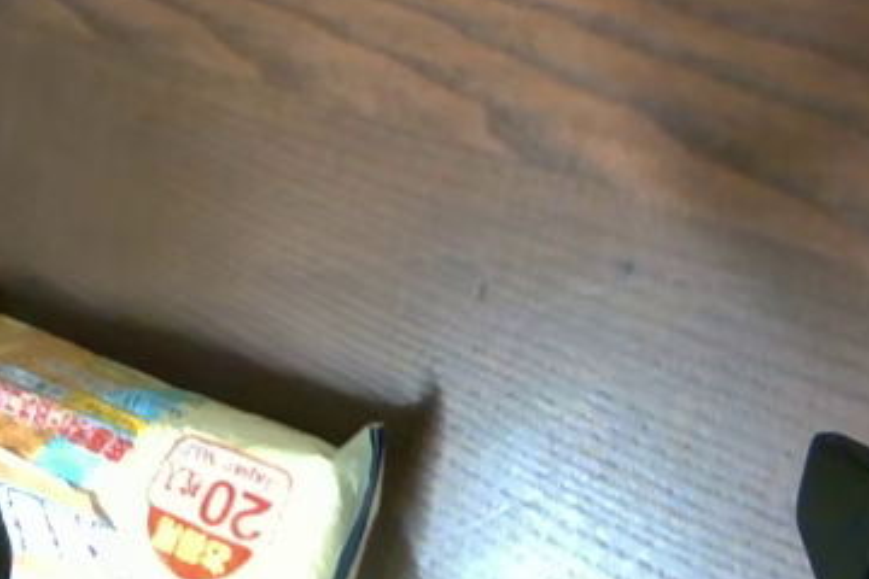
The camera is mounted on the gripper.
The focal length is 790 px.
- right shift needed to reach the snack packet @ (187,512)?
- No.
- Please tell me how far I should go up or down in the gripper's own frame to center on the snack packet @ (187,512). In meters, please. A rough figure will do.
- It's 0.08 metres down.
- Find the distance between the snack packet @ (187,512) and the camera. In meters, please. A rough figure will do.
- Close to 0.20 metres.
